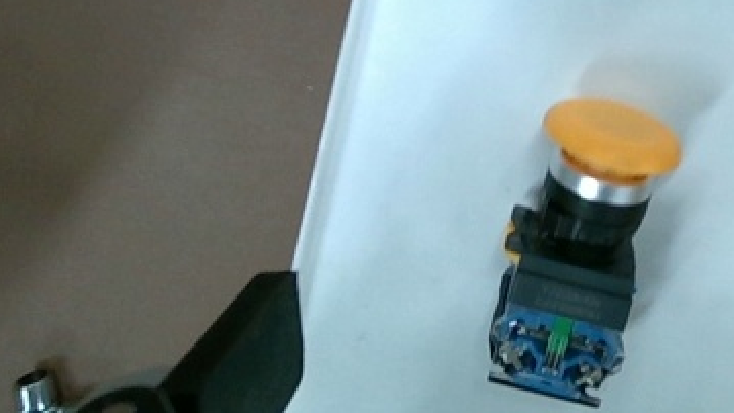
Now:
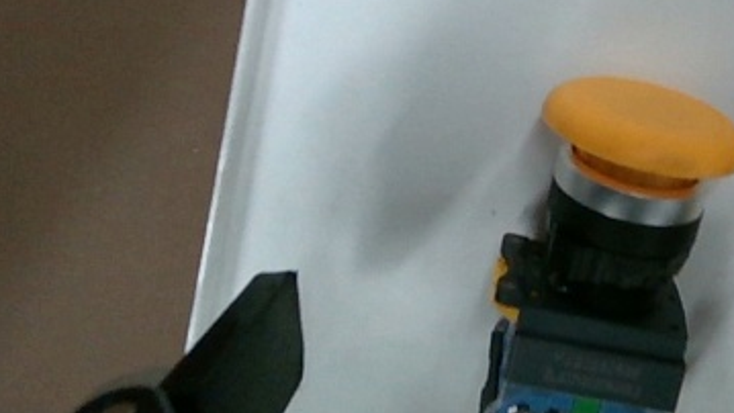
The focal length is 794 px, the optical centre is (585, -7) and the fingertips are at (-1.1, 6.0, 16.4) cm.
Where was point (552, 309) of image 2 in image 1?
[543, 256]
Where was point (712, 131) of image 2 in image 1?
[659, 142]
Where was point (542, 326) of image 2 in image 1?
[536, 267]
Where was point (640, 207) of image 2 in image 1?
[607, 191]
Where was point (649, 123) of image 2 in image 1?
[616, 135]
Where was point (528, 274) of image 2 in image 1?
[528, 233]
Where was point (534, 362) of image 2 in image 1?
[529, 292]
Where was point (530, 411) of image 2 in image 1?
[525, 325]
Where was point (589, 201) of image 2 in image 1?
[571, 185]
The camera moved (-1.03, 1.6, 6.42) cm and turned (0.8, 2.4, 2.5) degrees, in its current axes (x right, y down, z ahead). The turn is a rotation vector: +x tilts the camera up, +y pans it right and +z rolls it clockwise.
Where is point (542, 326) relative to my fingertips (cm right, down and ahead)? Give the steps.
Same point in image 1: (536, 267)
Lens distortion: small
Without the rotation = (536, 267) rotated by (-0.8, -2.4, -2.5) degrees = (515, 283)
Parallax in y = 283 - 326 = -43 px
Pixels from centre = 283 - (-7) = 290 px
Depth = (focal length * move down - pixels from centre * move ahead) / parallax = (794 * 1.6 - 290 * 6.42) / (-43) = (1270.4 - 1861.8) / (-43) = -591.4 / (-43) = 13.8 cm
Right of the camera = (x - centre x) * depth / focal length = (542 - 585) * 13.8 / 794 = -0.7 cm
Down from the camera = (y - centre y) * depth / focal length = (326 - (-7)) * 13.8 / 794 = 5.8 cm
From the fingertips = (right, down, depth) - fingertips = (-0.7, 5.8, 13.8) - (-1.1, 6.0, 16.4) = (0.4, -0.2, -2.6) cm
Between the fingers? maybe
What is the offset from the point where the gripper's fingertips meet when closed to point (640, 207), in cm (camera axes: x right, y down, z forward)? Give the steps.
Same point in image 1: (607, 191)
Lens distortion: small
Without the rotation = (607, 191) rotated by (-0.8, -2.4, -2.5) degrees = (583, 202)
Parallax in x = 583 - 640 = -57 px
Pixels from centre = 583 - 585 = -2 px
Depth = (focal length * move right - pixels from centre * move ahead) / parallax = (794 * (-1.03) - (-2) * 6.42) / (-57) = (-817.82 - (-12.84)) / (-57) = -804.98 / (-57) = 14.1 cm
Right of the camera = (x - centre x) * depth / focal length = (640 - 585) * 14.1 / 794 = 1.0 cm
Down from the camera = (y - centre y) * depth / focal length = (207 - (-7)) * 14.1 / 794 = 3.8 cm
From the fingertips = (right, down, depth) - fingertips = (1.0, 3.8, 14.1) - (-1.1, 6.0, 16.4) = (2.1, -2.2, -2.3) cm
Between the fingers? no
